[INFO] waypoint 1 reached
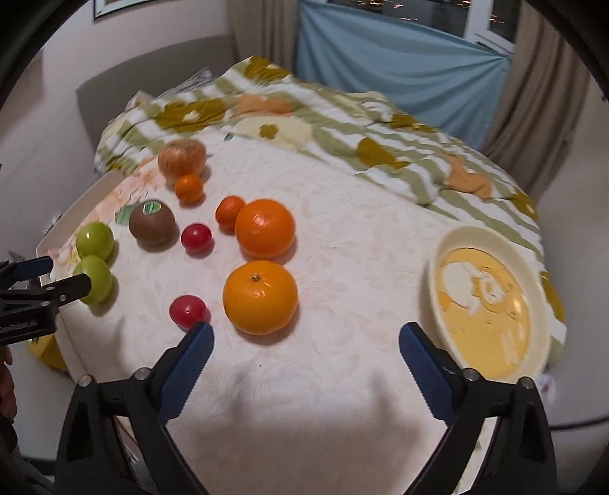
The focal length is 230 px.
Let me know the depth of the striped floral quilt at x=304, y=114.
31.0in, roughly.
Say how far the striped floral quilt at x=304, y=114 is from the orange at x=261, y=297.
~34.1in
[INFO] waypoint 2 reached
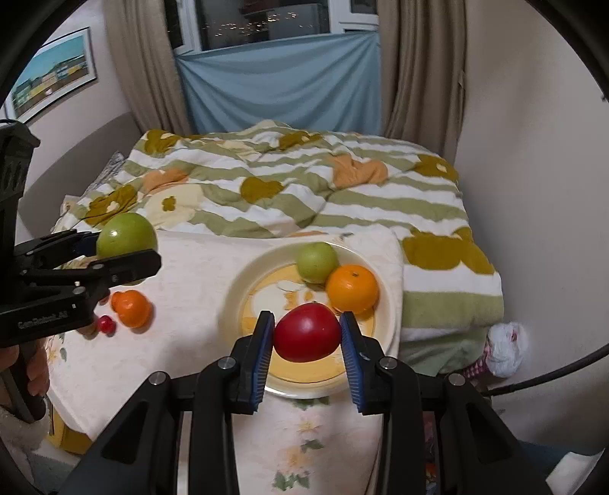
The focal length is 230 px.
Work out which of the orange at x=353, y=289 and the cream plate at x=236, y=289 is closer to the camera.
the orange
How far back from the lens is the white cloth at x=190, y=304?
Looks like 11.8in.
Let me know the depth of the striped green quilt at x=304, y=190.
The camera is 26.8in from the striped green quilt at x=304, y=190.
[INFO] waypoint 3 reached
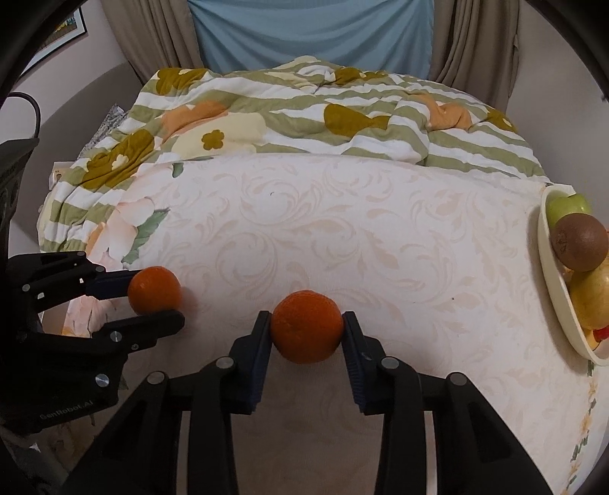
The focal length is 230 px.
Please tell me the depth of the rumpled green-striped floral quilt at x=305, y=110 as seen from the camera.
Roughly 21.2in.
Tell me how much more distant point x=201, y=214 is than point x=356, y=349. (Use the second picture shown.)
About 25.3in.
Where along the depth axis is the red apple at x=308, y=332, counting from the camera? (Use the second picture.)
4.2in.
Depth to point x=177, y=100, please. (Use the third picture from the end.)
Looks like 29.8in.
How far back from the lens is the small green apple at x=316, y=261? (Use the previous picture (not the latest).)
The camera is 10.7in from the small green apple at x=316, y=261.
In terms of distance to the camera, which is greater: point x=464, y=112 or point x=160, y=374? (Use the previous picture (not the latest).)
The farther one is point x=464, y=112.
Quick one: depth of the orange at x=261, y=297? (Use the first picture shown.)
It's 6.2in away.
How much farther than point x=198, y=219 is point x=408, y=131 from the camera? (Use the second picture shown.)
The gap is 13.7in.
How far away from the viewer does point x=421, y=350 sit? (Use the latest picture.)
About 4.8in.
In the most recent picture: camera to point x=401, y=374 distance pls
Approximately 2.7in.
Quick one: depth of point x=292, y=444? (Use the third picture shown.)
About 4.0in.
